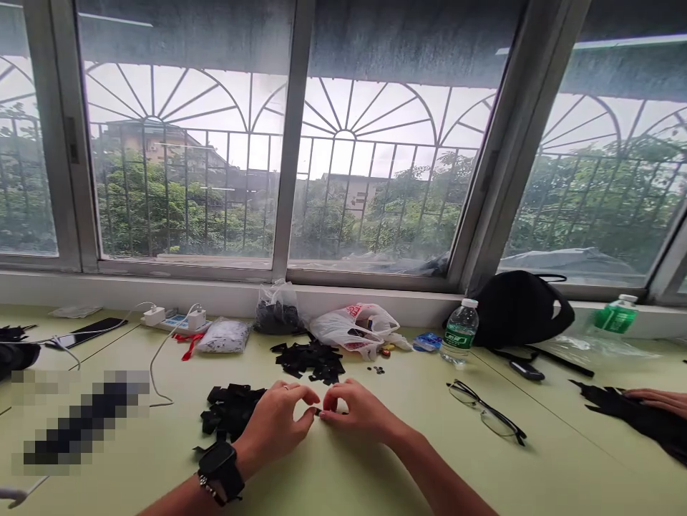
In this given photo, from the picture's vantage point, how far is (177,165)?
5.199 m

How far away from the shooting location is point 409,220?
2.265 metres

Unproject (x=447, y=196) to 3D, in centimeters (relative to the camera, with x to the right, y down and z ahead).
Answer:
(100.1, -82.4, 247.9)

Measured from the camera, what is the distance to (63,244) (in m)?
0.618

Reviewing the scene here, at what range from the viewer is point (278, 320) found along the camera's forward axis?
2.056ft

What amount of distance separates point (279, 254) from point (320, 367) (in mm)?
454

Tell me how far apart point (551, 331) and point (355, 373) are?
0.655m

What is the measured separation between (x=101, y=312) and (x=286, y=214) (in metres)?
0.759

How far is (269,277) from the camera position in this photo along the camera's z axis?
0.779 m

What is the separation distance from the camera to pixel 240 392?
0.417 meters

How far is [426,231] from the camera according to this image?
2.027m

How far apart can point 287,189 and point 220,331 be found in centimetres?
59.8

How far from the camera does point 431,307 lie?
898 mm

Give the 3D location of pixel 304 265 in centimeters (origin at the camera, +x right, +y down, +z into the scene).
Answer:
(-21.1, 4.8, 114.4)

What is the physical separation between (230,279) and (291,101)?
0.761 meters

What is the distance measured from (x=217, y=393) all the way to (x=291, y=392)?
0.183m

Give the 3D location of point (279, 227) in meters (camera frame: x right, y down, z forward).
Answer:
(-0.219, -0.138, 0.729)

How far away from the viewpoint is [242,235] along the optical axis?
618.8 centimetres
